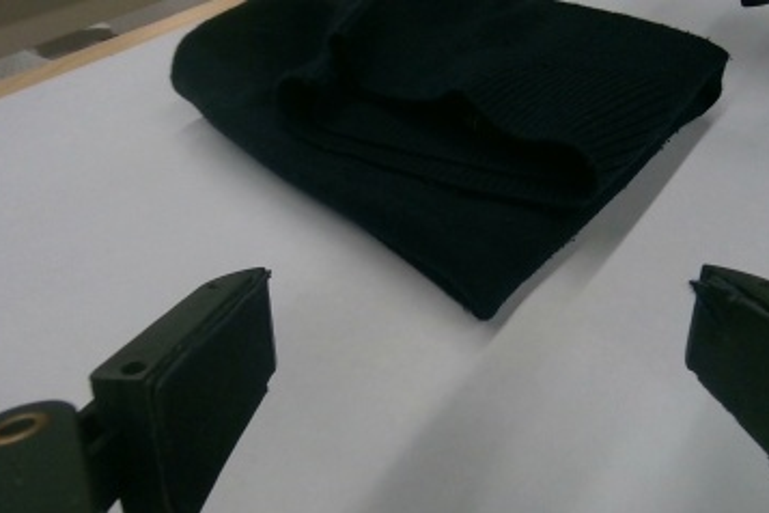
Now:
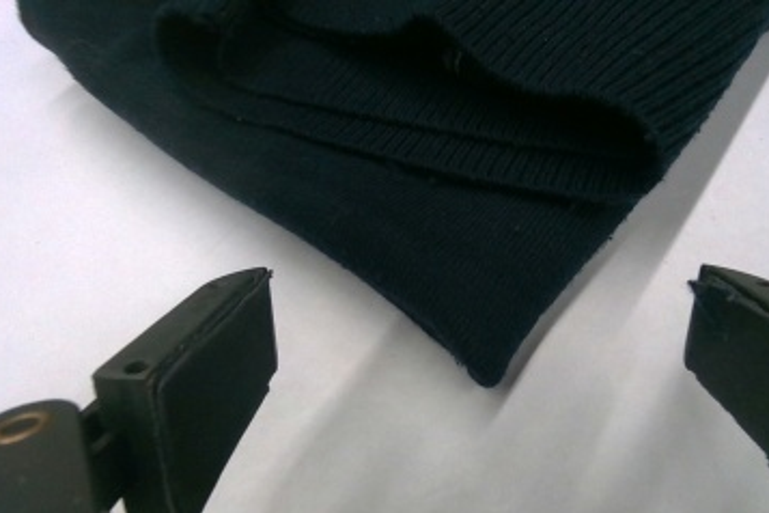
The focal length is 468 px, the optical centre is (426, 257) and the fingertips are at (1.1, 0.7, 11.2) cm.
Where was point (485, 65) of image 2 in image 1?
[493, 122]
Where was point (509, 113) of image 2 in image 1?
[506, 153]
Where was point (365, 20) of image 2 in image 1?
[413, 91]
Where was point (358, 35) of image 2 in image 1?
[408, 100]
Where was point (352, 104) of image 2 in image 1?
[402, 144]
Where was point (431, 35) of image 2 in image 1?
[459, 103]
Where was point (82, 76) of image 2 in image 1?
[211, 116]
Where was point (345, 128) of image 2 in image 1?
[398, 157]
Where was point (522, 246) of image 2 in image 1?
[512, 231]
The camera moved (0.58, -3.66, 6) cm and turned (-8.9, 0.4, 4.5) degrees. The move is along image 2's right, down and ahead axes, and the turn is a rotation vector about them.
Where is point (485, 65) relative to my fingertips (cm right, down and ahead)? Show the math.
Match in image 1: (493, 122)
Lens distortion: small
Corrected for the turn = (493, 122) rotated by (8.9, -0.4, -4.5) degrees = (479, 34)
Shift in y = 34 - 65 = -31 px
Pixels from centre = 34 - 257 = -223 px
Depth = (focal length * move down - pixels from centre * move ahead) / shift = (468 * (-3.66) - (-223) * 6) / (-31) = (-1712.88 - (-1338)) / (-31) = -374.88 / (-31) = 12.1 cm
Right of the camera = (x - centre x) * depth / focal length = (485 - 426) * 12.1 / 468 = 1.5 cm
Down from the camera = (y - centre y) * depth / focal length = (65 - 257) * 12.1 / 468 = -5.0 cm
Offset = (right, down, depth) - fingertips = (1.5, -5.0, 12.1) - (1.1, 0.7, 11.2) = (0.4, -5.7, 0.9) cm
Between the fingers? no
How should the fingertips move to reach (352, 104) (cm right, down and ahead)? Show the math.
Match in image 1: (402, 144)
Lens distortion: small
Corrected for the turn = (402, 144) rotated by (8.9, -0.4, -4.5) degrees = (385, 66)
Shift in y = 66 - 104 = -38 px
Pixels from centre = 66 - 257 = -191 px
Depth = (focal length * move down - pixels from centre * move ahead) / shift = (468 * (-3.66) - (-191) * 6) / (-38) = (-1712.88 - (-1146)) / (-38) = -566.88 / (-38) = 14.9 cm
Right of the camera = (x - centre x) * depth / focal length = (352 - 426) * 14.9 / 468 = -2.4 cm
Down from the camera = (y - centre y) * depth / focal length = (104 - 257) * 14.9 / 468 = -4.9 cm
Offset = (right, down, depth) - fingertips = (-2.4, -4.9, 14.9) - (1.1, 0.7, 11.2) = (-3.5, -5.6, 3.7) cm
Between the fingers? no
